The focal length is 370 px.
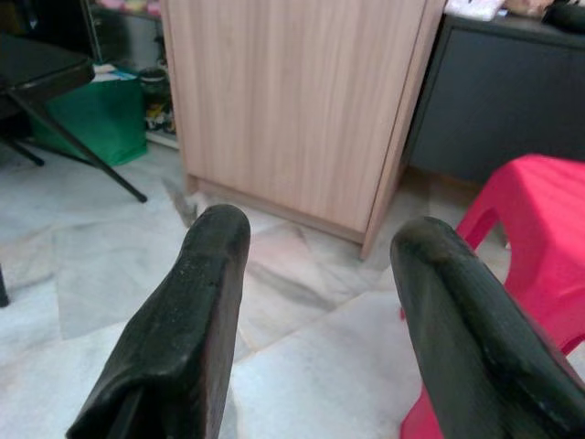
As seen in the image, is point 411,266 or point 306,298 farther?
point 306,298

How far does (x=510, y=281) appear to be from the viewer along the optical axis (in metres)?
0.430

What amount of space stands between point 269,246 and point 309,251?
10.5 cm

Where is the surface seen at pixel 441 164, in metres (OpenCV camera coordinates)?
(0.357, -0.130, 0.897)

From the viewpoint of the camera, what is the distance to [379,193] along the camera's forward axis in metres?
0.828

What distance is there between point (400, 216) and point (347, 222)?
11.25 inches

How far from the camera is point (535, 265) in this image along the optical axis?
1.281ft

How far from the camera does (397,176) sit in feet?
3.173

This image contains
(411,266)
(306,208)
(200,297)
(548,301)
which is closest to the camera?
(200,297)

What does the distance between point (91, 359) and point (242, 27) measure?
0.712m

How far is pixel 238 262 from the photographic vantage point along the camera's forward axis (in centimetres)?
8.9

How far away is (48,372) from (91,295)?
0.177m

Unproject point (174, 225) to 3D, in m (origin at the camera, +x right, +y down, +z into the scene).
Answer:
(-0.322, 0.020, 0.998)

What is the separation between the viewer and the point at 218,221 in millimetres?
94

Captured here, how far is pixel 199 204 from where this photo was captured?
1.075m

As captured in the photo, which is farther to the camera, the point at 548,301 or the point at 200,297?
the point at 548,301

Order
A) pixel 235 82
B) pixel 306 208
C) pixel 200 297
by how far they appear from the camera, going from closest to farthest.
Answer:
pixel 200 297 → pixel 235 82 → pixel 306 208

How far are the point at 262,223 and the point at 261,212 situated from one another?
51 millimetres

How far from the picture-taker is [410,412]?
606 mm

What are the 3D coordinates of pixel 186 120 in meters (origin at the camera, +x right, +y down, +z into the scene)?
(-0.276, -0.249, 0.949)

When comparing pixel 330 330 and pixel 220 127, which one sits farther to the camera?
pixel 220 127

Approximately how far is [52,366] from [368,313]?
0.633m

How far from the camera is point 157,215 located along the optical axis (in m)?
1.027
